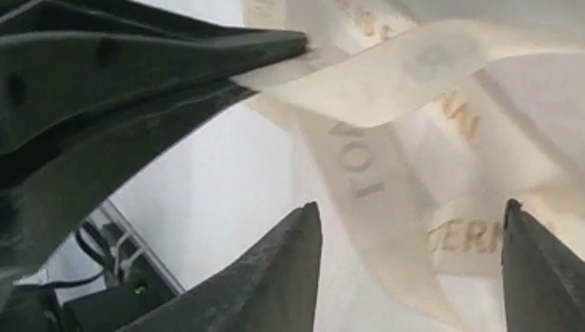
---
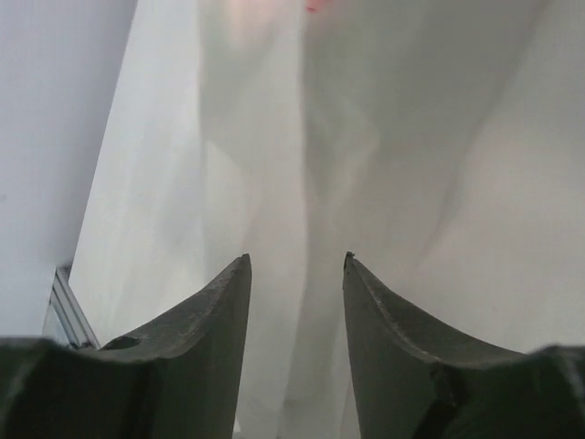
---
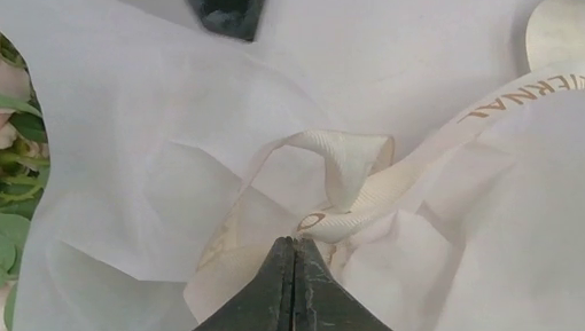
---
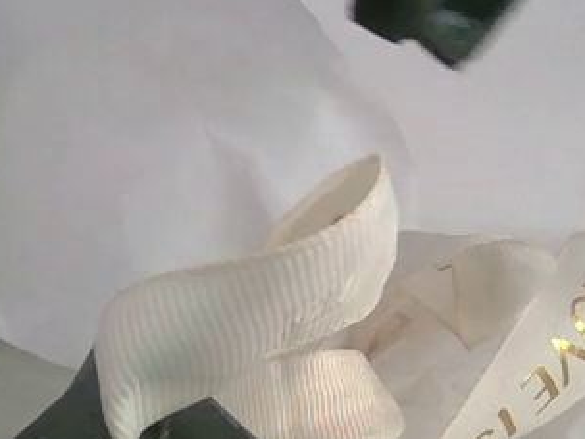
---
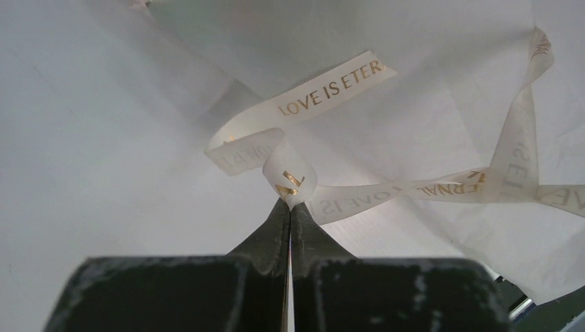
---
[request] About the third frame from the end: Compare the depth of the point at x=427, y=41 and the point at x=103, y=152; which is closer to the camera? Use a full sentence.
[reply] Between the point at x=427, y=41 and the point at x=103, y=152, the lens is nearest to the point at x=103, y=152.
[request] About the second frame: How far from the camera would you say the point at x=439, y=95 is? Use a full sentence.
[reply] Along the camera's viewing axis, the point at x=439, y=95 is 24.5 centimeters out.
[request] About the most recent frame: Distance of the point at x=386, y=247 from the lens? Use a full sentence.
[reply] From the look of it, the point at x=386, y=247 is 31.3 centimeters from the camera.
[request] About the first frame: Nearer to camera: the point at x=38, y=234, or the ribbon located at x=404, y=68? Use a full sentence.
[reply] Comparing the point at x=38, y=234 with the ribbon located at x=404, y=68, the nearer to the camera is the point at x=38, y=234.
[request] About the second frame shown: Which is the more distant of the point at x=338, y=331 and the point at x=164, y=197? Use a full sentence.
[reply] Checking the point at x=338, y=331 against the point at x=164, y=197, the farther from the camera turns out to be the point at x=164, y=197.
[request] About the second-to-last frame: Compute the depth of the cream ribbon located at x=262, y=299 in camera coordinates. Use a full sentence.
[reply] The depth of the cream ribbon located at x=262, y=299 is 9.8 centimeters.
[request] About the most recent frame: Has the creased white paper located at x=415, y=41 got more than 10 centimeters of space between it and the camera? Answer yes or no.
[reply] Yes
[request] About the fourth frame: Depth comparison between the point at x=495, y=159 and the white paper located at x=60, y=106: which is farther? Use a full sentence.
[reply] As for the point at x=495, y=159 and the white paper located at x=60, y=106, the farther away is the point at x=495, y=159.
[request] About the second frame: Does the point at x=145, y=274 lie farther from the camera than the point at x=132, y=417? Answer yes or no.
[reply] Yes
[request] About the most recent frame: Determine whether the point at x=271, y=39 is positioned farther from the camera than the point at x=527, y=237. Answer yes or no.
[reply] No
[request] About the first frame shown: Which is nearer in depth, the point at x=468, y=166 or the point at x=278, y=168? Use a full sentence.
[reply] Out of the point at x=468, y=166 and the point at x=278, y=168, closest to the camera is the point at x=468, y=166.
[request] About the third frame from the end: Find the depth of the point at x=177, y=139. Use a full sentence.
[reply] The z-distance from the camera to the point at x=177, y=139 is 17.6 centimeters.
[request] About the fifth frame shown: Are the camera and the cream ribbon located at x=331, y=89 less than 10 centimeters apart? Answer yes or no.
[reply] No
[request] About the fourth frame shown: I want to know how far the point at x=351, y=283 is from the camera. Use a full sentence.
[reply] Seen from the camera, the point at x=351, y=283 lies at a depth of 9.9 centimeters.
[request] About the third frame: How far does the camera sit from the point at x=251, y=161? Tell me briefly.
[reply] The depth of the point at x=251, y=161 is 16.3 centimeters.
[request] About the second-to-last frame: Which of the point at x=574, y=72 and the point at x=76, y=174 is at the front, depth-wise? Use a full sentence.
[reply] When the point at x=574, y=72 and the point at x=76, y=174 are compared by distance to the camera, the closer is the point at x=76, y=174.
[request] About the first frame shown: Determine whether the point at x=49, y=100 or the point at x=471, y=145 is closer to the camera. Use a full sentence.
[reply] Comparing the point at x=49, y=100 and the point at x=471, y=145, the smaller distance from the camera belongs to the point at x=49, y=100.
